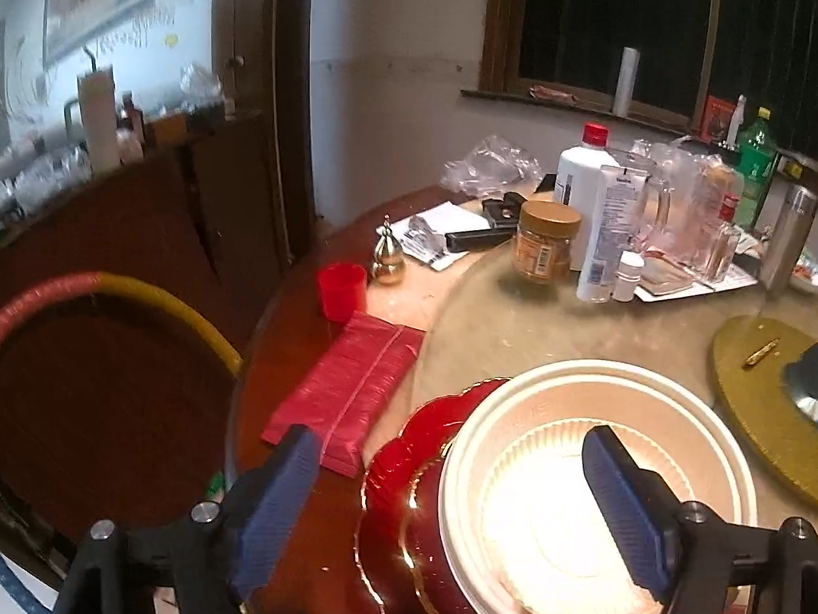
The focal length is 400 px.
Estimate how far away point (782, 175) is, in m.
1.17
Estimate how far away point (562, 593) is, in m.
0.14
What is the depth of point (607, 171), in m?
0.35
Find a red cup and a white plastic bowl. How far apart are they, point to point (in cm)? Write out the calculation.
Red cup: at (343, 281), depth ~ 41.0 cm
White plastic bowl: at (528, 546), depth ~ 16.2 cm
Difference across the image ~ 20.7 cm
Depth difference = 41.0 - 16.2 = 24.8 cm
Straight-line distance = sqrt(difference across the image**2 + depth difference**2) = sqrt(20.7**2 + 24.8**2) = 32.3 cm
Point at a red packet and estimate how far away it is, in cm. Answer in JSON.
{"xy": [340, 399], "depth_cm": 31.4}
